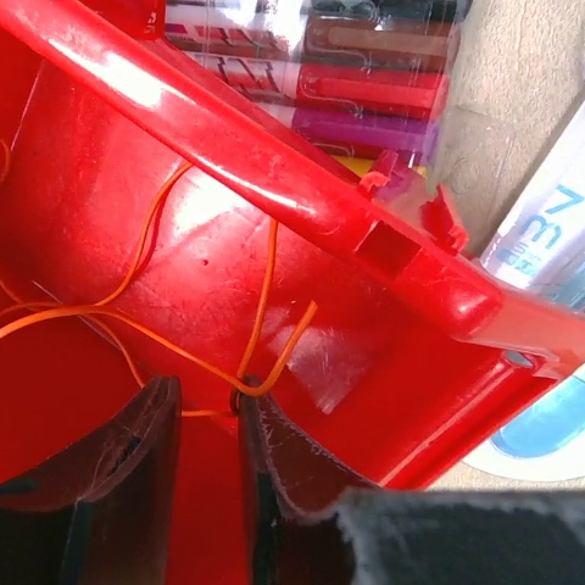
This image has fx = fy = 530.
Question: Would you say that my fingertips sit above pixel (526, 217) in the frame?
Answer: No.

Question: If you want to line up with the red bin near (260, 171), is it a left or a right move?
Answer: Right.

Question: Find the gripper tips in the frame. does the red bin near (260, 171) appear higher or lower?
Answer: Higher.

